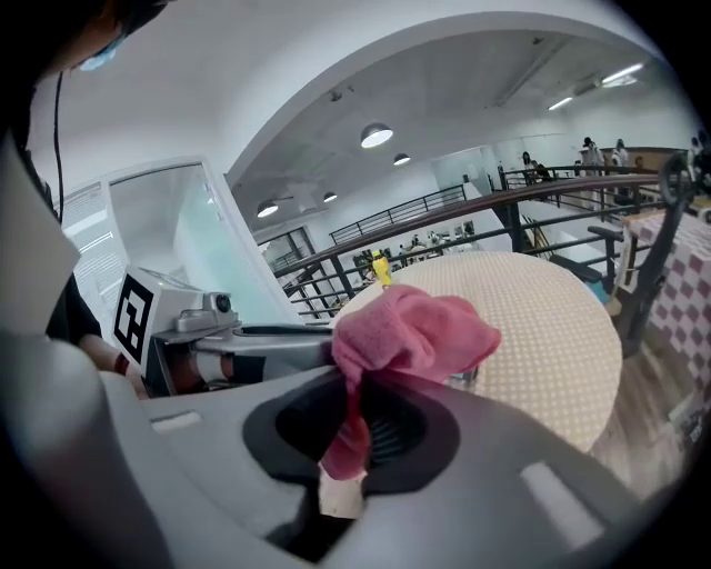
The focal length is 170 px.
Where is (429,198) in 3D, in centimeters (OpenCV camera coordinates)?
(284.3, -336.5, 584.5)

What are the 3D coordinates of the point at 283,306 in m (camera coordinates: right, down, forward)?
(-0.802, 0.239, 1.765)

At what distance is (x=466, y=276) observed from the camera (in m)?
0.65

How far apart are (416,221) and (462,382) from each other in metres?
0.97

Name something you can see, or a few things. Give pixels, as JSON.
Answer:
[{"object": "cloth", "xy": [410, 328]}]

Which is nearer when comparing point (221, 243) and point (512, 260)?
point (512, 260)

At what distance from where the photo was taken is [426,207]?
19.324ft

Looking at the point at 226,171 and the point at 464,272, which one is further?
the point at 226,171

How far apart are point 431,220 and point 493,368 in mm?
923

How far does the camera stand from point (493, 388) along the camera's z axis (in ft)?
0.85

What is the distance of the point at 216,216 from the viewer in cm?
130.1

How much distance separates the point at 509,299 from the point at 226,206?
2147mm

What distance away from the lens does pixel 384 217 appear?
260.99 inches

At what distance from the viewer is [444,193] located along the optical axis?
18.779ft

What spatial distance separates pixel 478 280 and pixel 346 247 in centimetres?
99.2

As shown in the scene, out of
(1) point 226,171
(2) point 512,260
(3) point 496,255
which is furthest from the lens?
(1) point 226,171

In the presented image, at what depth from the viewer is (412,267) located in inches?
37.45

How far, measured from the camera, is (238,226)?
142.4cm
